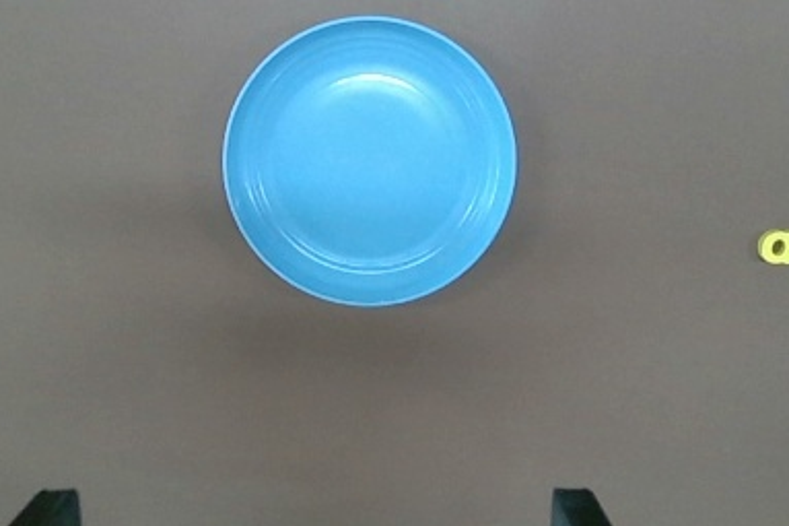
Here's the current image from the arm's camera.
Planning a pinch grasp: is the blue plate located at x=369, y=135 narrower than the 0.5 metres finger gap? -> yes
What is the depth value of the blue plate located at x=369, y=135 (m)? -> 0.548
